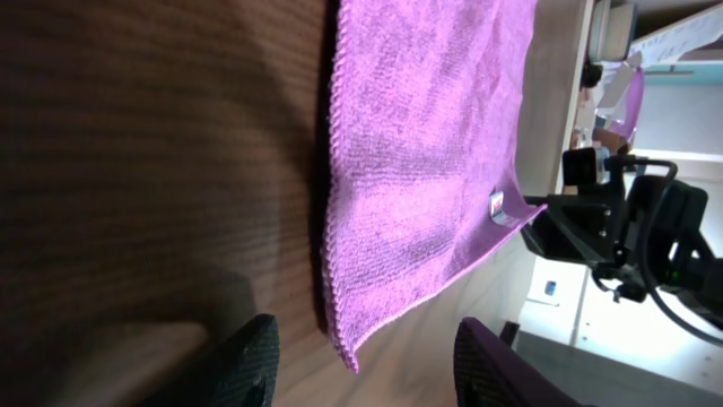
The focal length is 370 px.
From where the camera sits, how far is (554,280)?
321.8 cm

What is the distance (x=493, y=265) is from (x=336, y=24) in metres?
0.35

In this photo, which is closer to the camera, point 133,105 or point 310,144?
point 133,105

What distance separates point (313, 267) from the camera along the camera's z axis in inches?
4.78

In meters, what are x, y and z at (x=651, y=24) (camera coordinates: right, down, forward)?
(0.966, -0.607, 1.225)

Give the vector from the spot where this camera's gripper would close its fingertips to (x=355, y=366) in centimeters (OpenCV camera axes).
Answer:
(-0.3, 2.5, 3.8)

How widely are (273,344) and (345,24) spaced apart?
9.1cm

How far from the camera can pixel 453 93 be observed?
186 millimetres

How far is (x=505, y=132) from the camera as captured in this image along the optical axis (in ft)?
1.03

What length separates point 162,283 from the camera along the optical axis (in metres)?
0.08

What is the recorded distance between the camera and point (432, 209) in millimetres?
196

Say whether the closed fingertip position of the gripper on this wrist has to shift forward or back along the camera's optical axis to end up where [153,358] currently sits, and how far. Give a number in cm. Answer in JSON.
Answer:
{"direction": "back", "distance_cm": 1.7}

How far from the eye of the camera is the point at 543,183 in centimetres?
73.2

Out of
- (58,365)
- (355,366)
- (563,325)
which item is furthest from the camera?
(563,325)

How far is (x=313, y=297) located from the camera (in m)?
0.12

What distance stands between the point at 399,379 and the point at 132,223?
183 millimetres

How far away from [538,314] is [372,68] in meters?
3.67

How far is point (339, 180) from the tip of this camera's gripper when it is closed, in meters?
0.05

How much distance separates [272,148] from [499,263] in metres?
0.40

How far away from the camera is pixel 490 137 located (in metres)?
0.27

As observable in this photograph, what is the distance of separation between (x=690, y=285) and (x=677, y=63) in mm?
2157

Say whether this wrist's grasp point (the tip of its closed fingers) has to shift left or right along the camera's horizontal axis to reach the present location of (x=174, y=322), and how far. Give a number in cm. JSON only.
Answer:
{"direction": "left", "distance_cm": 4.1}

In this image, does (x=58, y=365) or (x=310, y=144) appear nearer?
(x=58, y=365)

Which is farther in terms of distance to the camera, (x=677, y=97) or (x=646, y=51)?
(x=677, y=97)

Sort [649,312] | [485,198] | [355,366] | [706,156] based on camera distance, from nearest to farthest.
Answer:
[355,366]
[485,198]
[706,156]
[649,312]

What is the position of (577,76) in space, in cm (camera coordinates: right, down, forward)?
(63.8, -38.3, 108.9)

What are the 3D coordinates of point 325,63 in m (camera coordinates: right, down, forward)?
(-0.012, -0.042, 0.110)
